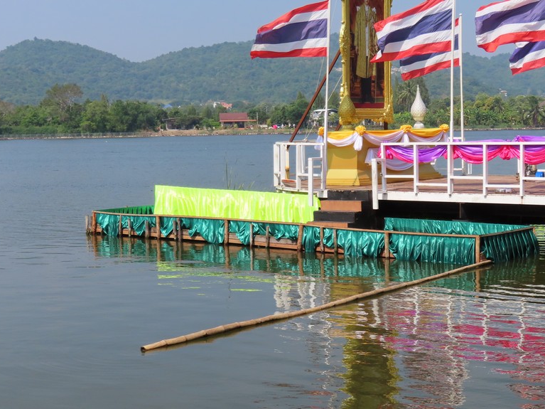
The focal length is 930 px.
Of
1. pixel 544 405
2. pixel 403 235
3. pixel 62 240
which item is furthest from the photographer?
pixel 62 240

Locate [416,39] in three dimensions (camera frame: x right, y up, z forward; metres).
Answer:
(3.86, 4.43, 24.78)

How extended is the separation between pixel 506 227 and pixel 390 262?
315cm

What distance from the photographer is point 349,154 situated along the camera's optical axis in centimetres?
2692

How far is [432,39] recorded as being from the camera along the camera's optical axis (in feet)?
81.3

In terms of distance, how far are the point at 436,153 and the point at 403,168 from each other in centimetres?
187

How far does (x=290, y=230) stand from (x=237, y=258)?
1662 mm

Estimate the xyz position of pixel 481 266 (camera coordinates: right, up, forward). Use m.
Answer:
(5.03, -1.49, 22.14)

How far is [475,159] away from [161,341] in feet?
37.3

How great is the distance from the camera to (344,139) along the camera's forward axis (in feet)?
86.2

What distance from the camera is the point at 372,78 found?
2865 cm

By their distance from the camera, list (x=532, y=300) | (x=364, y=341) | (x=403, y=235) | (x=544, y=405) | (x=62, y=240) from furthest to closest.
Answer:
(x=62, y=240) > (x=403, y=235) > (x=532, y=300) > (x=364, y=341) > (x=544, y=405)

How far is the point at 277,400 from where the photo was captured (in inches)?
505

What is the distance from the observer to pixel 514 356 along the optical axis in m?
14.4

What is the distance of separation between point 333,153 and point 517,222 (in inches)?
223

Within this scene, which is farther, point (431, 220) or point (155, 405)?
point (431, 220)

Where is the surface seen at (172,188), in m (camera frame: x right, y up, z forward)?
(-3.20, 0.52, 29.67)

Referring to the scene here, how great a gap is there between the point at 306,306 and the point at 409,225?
680 cm

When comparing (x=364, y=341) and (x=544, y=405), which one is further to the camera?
(x=364, y=341)

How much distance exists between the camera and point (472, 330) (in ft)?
53.2

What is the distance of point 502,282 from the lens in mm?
20749

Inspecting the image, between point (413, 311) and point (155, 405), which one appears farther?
point (413, 311)

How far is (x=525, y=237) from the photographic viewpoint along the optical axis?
23575mm
